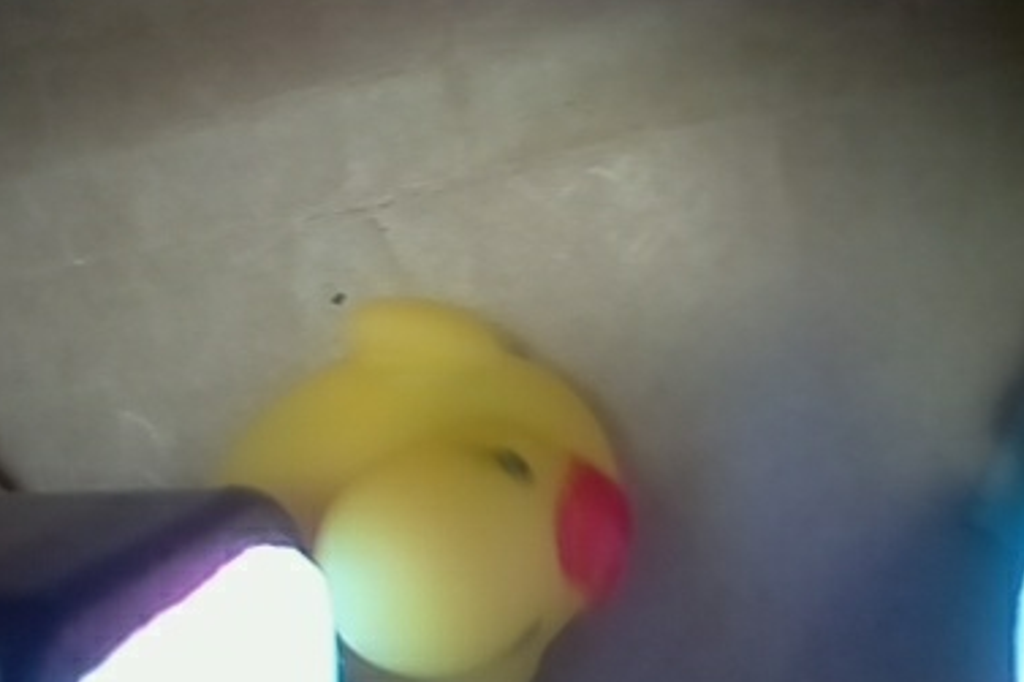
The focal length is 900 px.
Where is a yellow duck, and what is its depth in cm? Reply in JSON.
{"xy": [449, 482], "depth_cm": 7.9}
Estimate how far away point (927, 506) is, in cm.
8.8
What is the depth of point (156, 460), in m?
0.084
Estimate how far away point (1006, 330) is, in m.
0.089
